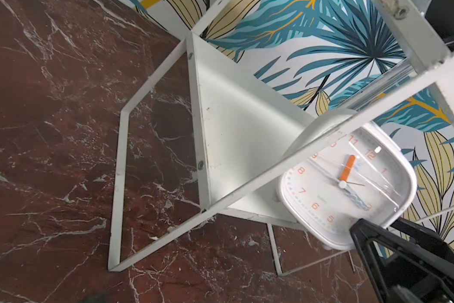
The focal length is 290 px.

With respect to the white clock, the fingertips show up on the left side of the frame.
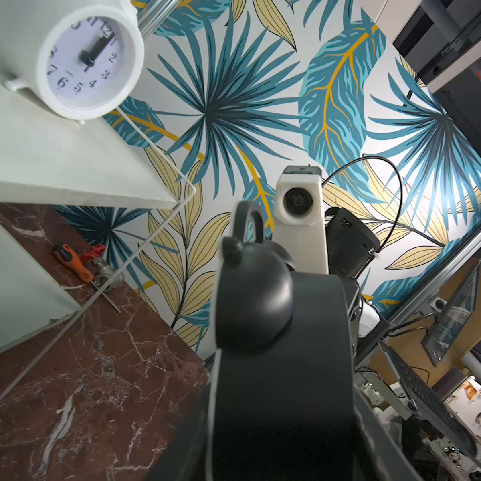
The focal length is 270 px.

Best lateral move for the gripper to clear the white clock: right.
